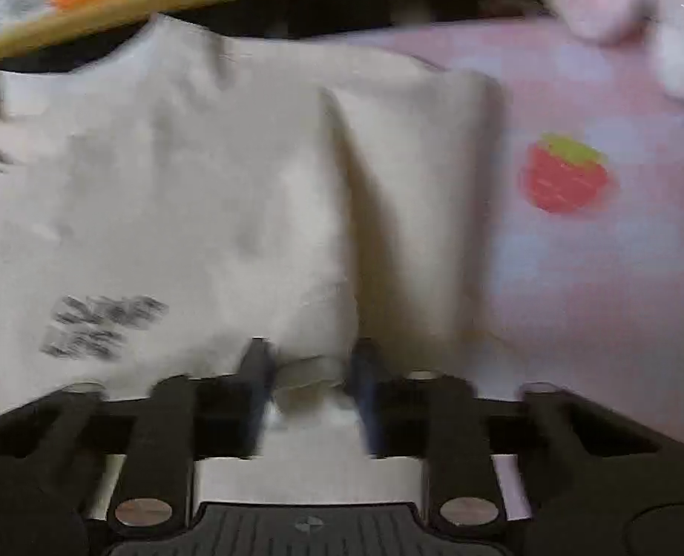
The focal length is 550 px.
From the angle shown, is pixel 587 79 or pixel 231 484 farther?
pixel 587 79

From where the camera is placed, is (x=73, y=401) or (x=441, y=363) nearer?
(x=73, y=401)

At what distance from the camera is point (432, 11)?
11.42 inches

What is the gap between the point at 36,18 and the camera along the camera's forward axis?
0.32 metres

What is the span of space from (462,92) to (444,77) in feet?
0.05

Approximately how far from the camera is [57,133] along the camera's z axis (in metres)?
0.31

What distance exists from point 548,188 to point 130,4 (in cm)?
27.1

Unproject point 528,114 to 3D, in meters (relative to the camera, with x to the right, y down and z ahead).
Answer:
(0.089, -0.075, 0.242)

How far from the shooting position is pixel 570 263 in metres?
0.20

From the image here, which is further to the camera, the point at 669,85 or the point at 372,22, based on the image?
the point at 372,22

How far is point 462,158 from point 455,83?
0.166ft

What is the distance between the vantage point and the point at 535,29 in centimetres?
27.2

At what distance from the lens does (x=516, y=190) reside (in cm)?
22.2

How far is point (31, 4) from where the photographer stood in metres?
0.31

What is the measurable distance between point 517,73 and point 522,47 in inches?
0.89

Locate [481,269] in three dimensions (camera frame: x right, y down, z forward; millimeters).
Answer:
(53, -3, 207)

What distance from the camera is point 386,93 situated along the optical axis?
0.26 metres
